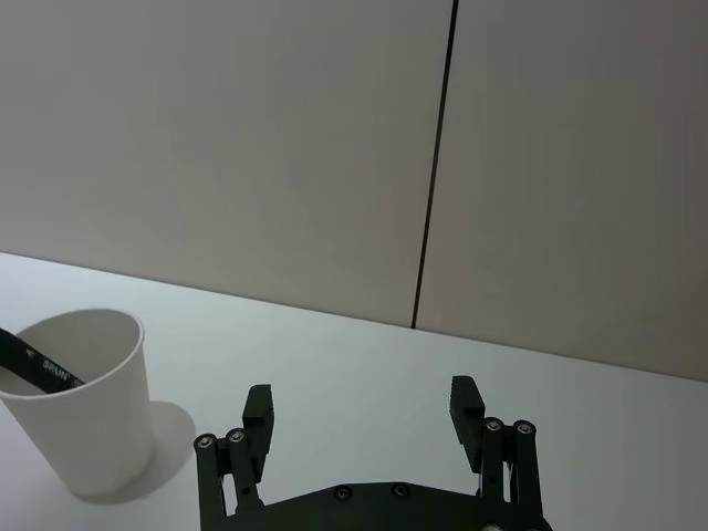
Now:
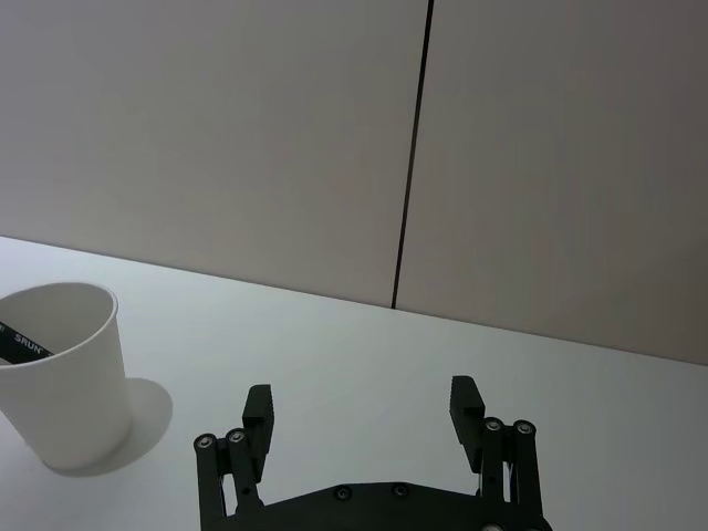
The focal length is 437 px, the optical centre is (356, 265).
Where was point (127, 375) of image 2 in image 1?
[151, 399]
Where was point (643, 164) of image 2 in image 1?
[671, 184]
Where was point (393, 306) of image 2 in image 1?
[413, 326]
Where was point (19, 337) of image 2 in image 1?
[47, 364]
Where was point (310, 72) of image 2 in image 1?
[331, 97]
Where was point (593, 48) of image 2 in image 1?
[617, 69]
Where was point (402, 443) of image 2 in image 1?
[426, 470]
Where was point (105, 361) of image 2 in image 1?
[131, 388]
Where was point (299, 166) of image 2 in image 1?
[320, 188]
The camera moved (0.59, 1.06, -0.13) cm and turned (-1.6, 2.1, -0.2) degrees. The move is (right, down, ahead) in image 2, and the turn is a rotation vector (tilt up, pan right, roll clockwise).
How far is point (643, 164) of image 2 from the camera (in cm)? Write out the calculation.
In image 1: (671, 184)
Lens distortion: small
Without the rotation = (671, 184) rotated by (1.6, -2.1, 0.2) degrees = (649, 175)
Disparity in y = 175 - 164 = 11 px
Pixels from centre = 175 - 265 = -90 px
Depth = (focal length · move down - pixels from centre · move ahead) / disparity = (437 · 1.06 - (-90) · (-0.13)) / 11 = (463.22 - 11.7) / 11 = 451.52 / 11 = 41.0 cm
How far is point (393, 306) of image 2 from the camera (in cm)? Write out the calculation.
In image 1: (413, 326)
Lens distortion: small
Without the rotation = (413, 326) rotated by (1.6, -2.1, 0.2) degrees = (396, 314)
Disparity in y = 314 - 306 = 8 px, too small to triangulate
Depth ≈ 55.2 cm
